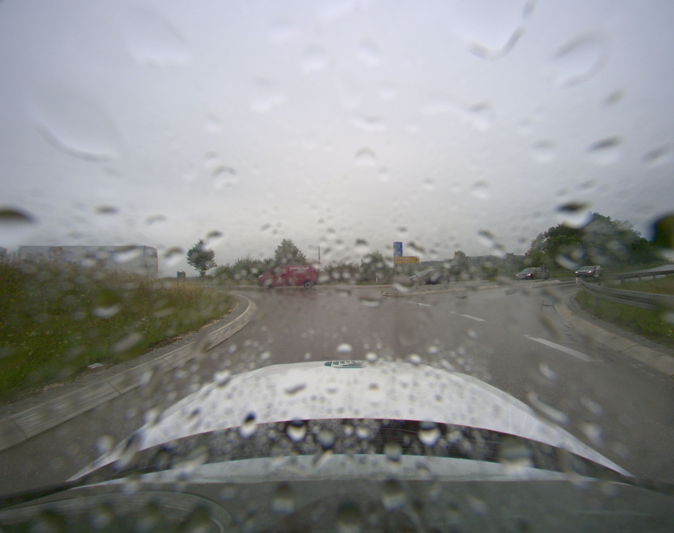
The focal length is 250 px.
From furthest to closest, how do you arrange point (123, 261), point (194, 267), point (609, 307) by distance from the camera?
point (194, 267) > point (123, 261) > point (609, 307)

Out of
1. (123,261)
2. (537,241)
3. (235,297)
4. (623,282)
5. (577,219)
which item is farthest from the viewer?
(537,241)

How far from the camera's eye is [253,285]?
2427cm

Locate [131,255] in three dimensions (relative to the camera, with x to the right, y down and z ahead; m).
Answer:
(-16.21, -0.70, 19.43)

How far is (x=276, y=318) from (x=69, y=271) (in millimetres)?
6876

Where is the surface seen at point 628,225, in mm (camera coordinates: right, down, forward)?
(80742, -10921, 71118)

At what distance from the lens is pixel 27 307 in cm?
518

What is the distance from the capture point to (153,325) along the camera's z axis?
16.0 feet

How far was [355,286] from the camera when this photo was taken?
890 inches

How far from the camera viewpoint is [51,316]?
4475mm

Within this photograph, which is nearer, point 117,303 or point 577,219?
point 117,303

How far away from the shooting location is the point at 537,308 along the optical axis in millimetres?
8707

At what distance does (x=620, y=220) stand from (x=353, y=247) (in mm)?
98028

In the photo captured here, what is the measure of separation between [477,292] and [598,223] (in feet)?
245

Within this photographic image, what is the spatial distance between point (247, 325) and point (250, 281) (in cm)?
2191

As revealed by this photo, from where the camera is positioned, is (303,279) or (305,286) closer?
(303,279)

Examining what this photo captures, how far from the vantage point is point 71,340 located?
399cm

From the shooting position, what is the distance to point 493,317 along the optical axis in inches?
286

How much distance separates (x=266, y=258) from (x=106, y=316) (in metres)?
31.9

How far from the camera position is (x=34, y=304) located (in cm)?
541

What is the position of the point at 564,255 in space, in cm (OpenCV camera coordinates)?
(5298, -234, 5996)

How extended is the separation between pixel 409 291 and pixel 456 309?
5123 mm
